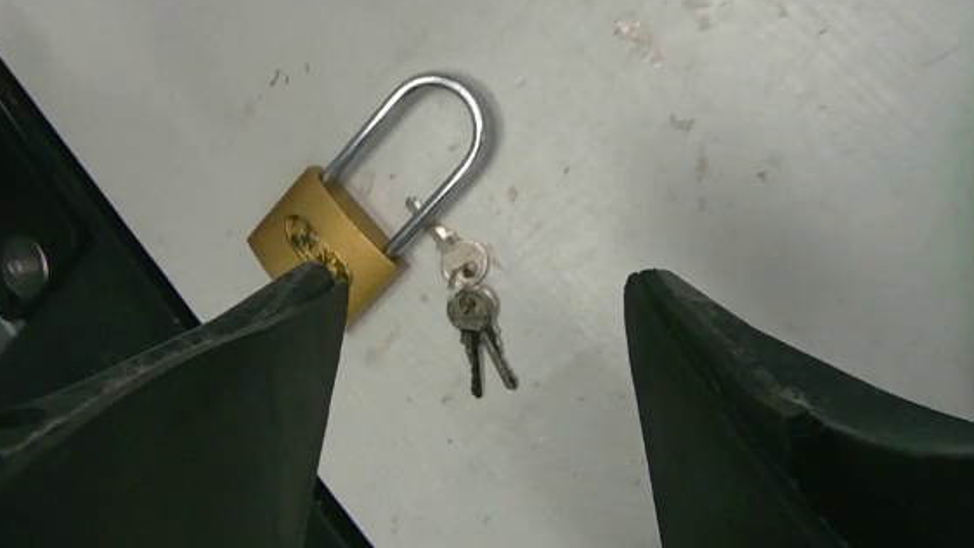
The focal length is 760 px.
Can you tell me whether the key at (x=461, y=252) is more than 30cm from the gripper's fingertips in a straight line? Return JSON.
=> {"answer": false}
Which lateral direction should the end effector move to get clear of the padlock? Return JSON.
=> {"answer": "right"}
